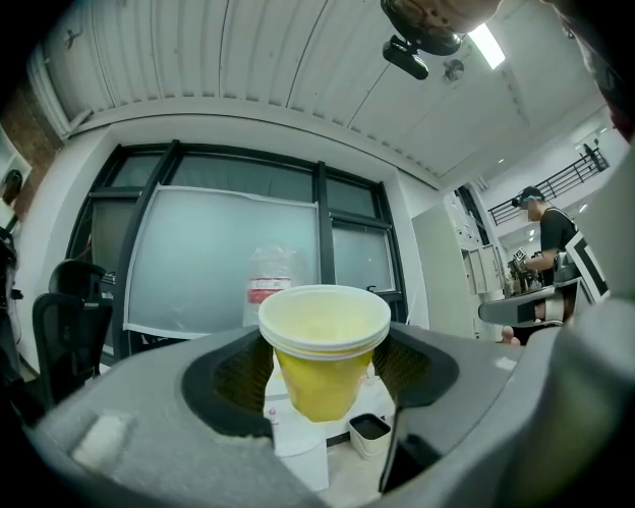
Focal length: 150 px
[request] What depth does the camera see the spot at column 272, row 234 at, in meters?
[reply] about 1.32m
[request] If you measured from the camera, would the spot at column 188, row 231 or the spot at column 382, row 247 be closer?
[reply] the spot at column 188, row 231
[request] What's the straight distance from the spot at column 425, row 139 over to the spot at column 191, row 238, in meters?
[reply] about 2.90m
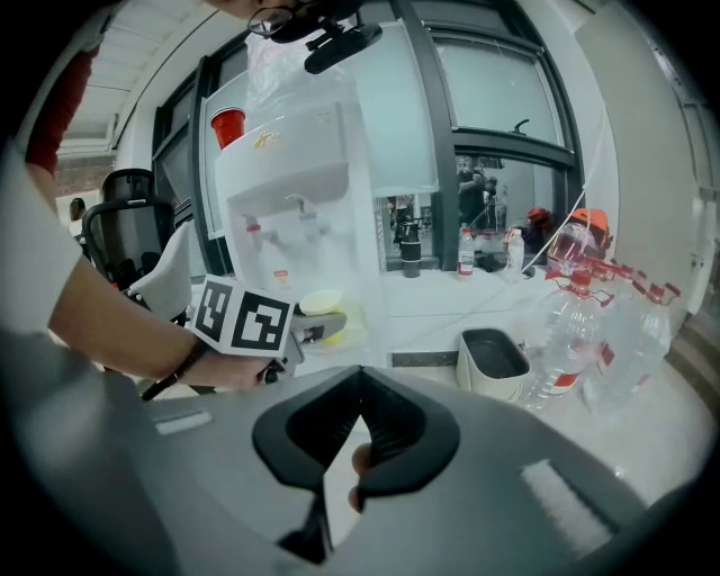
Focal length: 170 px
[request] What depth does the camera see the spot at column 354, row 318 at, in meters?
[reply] about 0.33m
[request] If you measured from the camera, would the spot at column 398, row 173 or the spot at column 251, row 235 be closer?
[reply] the spot at column 251, row 235
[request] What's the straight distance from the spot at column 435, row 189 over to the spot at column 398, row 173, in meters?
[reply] about 0.21m
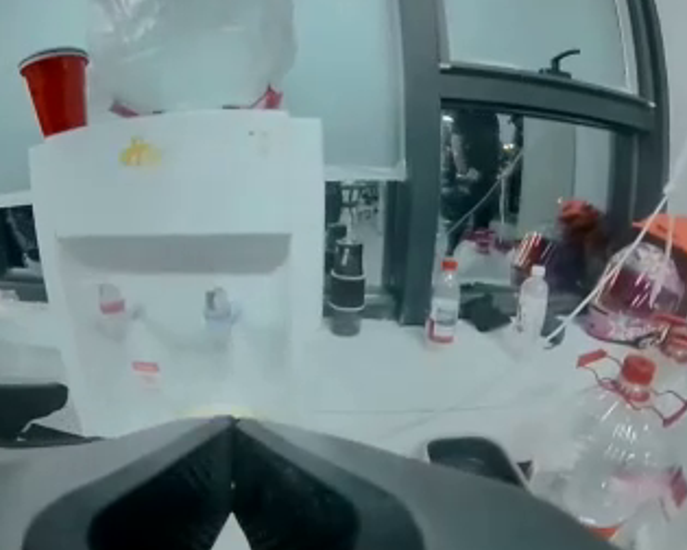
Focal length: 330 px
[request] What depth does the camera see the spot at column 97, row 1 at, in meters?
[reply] about 0.23m
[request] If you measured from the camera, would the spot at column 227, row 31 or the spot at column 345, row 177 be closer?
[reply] the spot at column 227, row 31
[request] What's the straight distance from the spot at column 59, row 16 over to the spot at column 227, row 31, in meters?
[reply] about 1.07m
